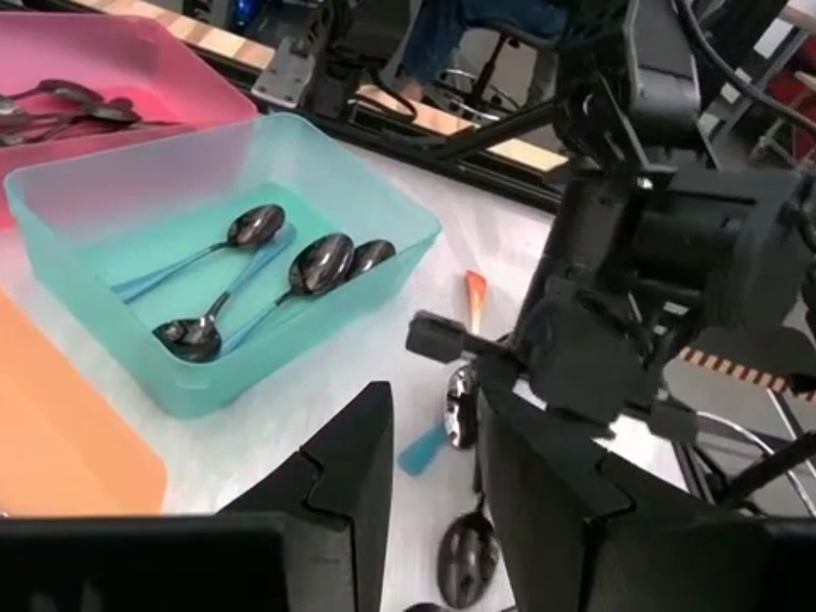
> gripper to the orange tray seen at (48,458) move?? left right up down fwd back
Should be 18.5 cm left, 11.3 cm down and 14.3 cm forward.
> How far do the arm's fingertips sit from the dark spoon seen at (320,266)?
It measures 32.5 cm.
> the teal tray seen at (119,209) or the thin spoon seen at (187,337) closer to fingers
The thin spoon is nearest.
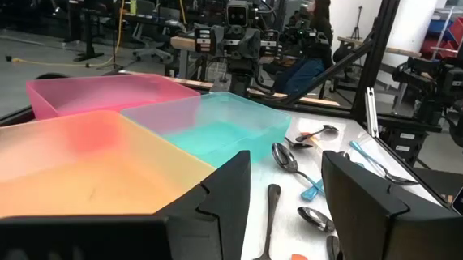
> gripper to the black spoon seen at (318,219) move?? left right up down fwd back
Should be 5.8 cm right, 17.3 cm down and 16.2 cm forward.
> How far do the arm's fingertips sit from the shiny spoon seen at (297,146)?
It measures 41.8 cm.
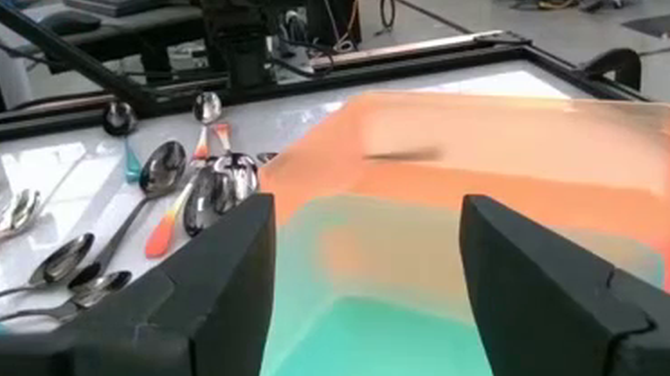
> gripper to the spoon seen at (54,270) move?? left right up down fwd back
Should be 18.1 cm left, 17.3 cm down and 22.8 cm forward.
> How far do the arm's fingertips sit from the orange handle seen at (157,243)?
It measures 34.1 cm.
